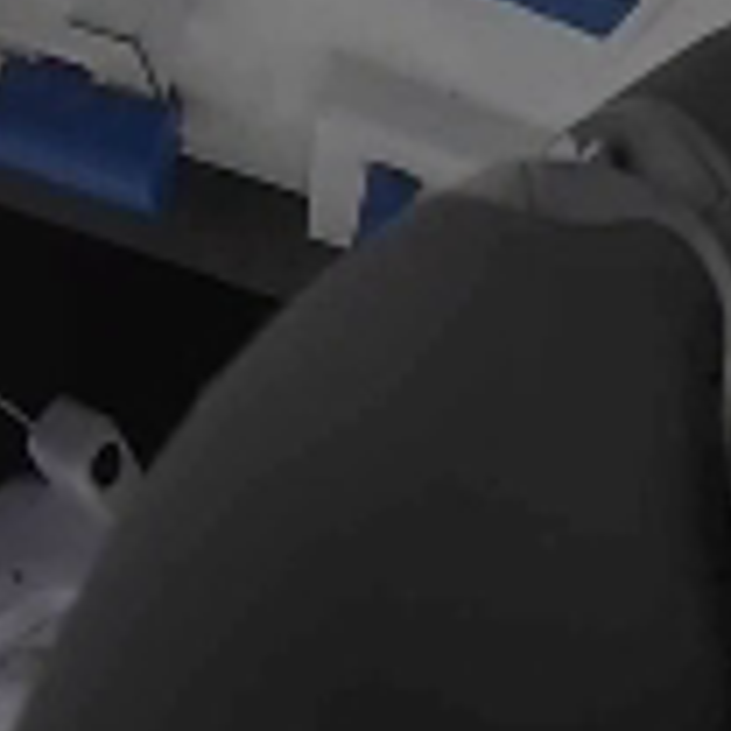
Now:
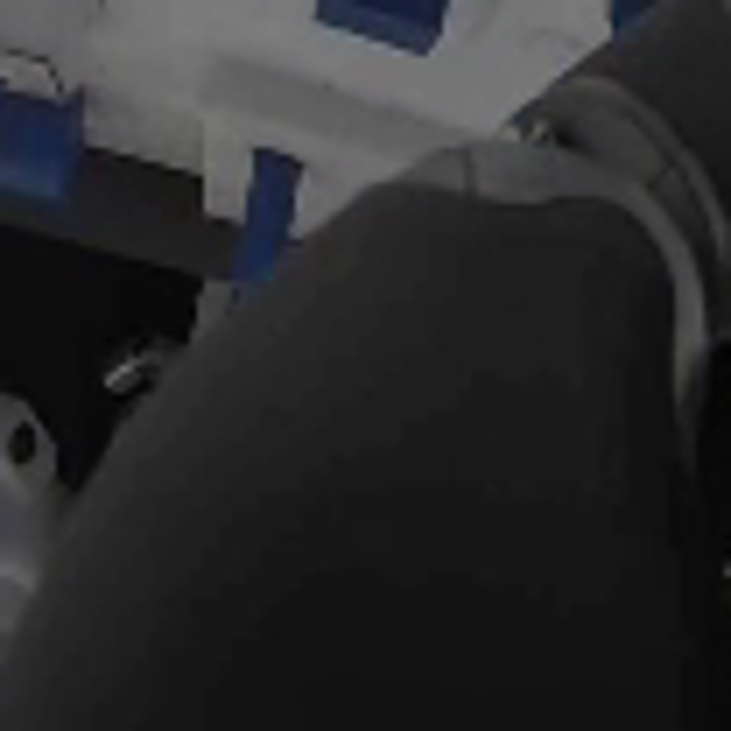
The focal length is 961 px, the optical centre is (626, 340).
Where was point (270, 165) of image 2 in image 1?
[384, 182]
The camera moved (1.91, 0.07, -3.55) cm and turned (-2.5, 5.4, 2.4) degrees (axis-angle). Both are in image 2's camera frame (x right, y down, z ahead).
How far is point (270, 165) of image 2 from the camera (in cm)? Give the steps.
In image 1: (384, 182)
Lens distortion: too large to triangulate
Estimated depth ≈ 29.3 cm
